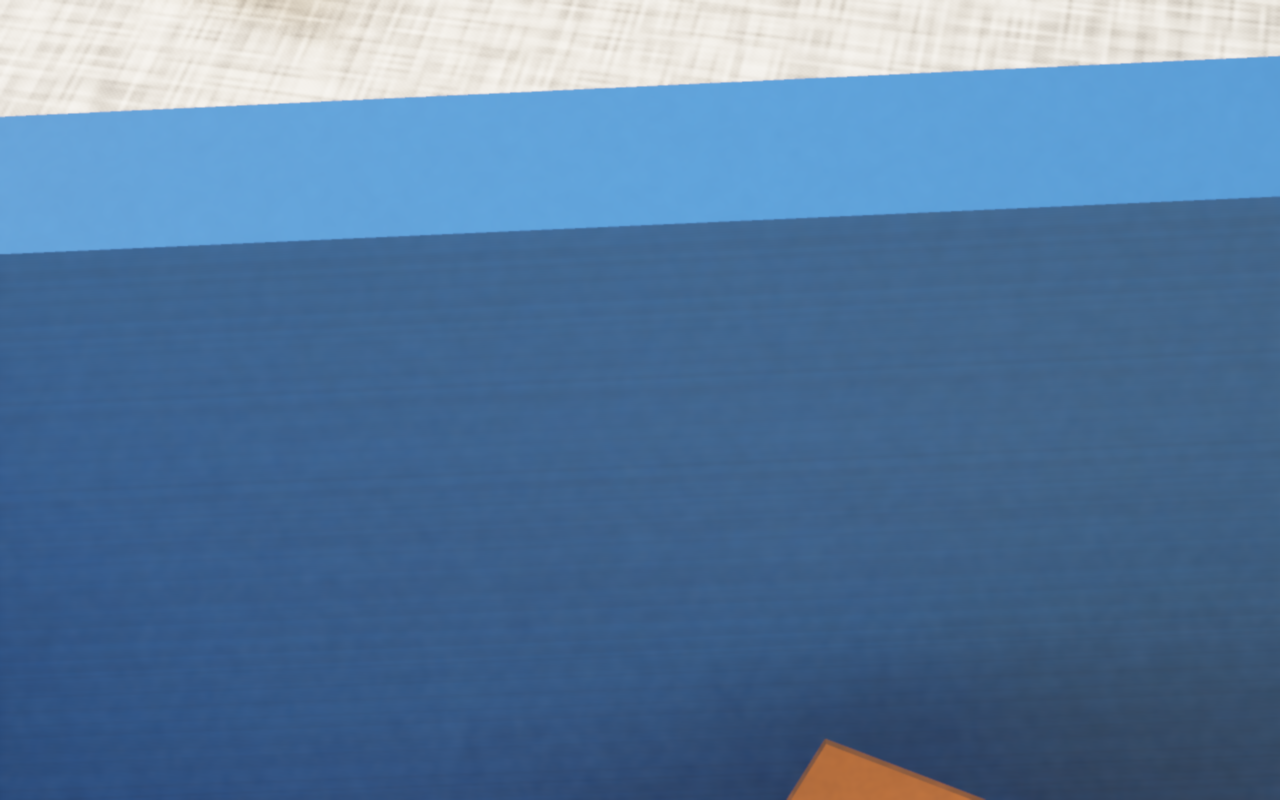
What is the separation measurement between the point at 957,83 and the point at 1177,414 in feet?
0.101

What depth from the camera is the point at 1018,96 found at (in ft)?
0.466

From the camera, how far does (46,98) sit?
1.276ft

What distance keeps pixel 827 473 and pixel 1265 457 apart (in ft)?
0.107

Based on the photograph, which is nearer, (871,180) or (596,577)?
(871,180)

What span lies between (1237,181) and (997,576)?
0.046m

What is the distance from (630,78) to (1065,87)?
24.6 cm

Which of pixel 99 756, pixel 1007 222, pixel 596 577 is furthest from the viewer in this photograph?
pixel 99 756

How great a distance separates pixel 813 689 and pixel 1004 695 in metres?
0.017

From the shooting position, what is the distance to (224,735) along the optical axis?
0.192 metres

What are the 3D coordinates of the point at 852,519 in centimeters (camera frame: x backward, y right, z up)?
(-16.5, 1.6, -0.9)

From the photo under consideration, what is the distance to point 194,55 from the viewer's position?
0.393 m

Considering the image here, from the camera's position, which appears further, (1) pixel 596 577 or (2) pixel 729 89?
(1) pixel 596 577

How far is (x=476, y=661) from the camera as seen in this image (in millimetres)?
182

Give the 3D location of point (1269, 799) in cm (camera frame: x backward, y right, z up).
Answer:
(-20.5, 6.1, -3.9)

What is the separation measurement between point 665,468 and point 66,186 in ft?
0.157

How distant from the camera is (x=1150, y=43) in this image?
38.2 centimetres

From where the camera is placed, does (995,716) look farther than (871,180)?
Yes

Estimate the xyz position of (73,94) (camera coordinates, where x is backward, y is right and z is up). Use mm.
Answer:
(-389, -104, 56)

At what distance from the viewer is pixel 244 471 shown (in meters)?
0.159

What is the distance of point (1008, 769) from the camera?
199 millimetres

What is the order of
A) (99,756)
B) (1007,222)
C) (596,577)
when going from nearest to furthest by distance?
(1007,222), (596,577), (99,756)

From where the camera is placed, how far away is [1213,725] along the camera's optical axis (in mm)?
193
